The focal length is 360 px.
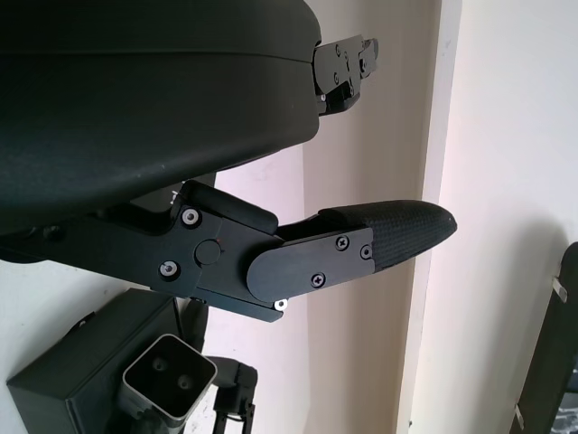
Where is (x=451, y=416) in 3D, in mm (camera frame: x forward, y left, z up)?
(337, -156, -193)

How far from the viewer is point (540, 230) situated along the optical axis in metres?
0.254

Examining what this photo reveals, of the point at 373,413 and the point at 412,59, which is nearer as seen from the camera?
the point at 412,59

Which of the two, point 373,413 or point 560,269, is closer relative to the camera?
point 560,269

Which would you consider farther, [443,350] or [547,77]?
[443,350]

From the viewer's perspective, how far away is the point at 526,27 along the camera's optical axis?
0.210m

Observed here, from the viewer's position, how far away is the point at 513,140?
23.4 centimetres

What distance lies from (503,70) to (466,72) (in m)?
0.022

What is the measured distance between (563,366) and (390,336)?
0.418 feet

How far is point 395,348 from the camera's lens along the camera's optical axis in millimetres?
324

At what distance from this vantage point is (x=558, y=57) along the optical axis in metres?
0.213

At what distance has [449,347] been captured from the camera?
307 mm

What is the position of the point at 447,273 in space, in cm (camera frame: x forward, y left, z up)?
(27.9, -12.5, -4.6)

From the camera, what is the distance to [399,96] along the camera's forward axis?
0.244 meters

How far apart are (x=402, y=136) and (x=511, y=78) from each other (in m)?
0.074

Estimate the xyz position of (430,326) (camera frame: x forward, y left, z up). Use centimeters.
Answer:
(30.1, -12.1, -9.5)

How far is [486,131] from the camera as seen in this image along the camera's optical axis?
0.235m

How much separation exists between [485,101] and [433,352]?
21.2 cm

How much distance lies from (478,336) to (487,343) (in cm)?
1.0

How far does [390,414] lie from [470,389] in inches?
3.38

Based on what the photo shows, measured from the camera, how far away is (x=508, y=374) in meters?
0.308
